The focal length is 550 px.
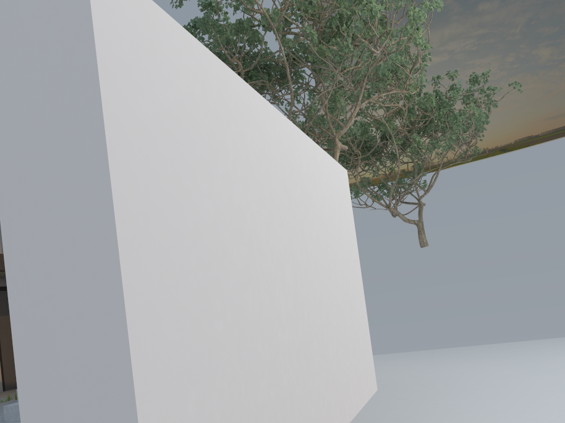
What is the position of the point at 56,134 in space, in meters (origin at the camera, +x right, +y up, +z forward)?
(-0.79, 0.26, 1.96)

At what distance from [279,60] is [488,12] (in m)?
12.7

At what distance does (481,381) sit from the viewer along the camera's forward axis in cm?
852

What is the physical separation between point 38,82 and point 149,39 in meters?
0.51

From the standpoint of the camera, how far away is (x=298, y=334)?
344 cm

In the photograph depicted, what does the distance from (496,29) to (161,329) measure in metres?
18.7

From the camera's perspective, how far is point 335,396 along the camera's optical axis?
399cm

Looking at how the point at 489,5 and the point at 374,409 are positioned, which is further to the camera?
the point at 489,5

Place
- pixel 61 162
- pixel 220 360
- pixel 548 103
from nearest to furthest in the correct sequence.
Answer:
pixel 61 162, pixel 220 360, pixel 548 103

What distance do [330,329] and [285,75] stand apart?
18.9 ft

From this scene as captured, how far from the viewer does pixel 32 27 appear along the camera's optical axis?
2.04 m

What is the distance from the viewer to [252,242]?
9.75 feet

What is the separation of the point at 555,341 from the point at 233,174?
1169 centimetres

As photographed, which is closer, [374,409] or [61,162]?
[61,162]

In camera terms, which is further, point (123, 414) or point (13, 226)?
point (13, 226)

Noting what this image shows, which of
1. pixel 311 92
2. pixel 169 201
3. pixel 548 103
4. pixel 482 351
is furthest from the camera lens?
pixel 548 103

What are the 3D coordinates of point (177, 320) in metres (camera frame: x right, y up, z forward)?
(-0.41, -0.42, 2.08)

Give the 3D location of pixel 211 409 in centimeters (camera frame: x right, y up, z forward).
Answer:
(-29, -82, 219)

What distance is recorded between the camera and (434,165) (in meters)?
19.0

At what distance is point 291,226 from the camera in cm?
369

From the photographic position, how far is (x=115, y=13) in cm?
211

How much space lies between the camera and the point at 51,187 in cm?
194

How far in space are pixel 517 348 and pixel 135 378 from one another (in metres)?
11.8
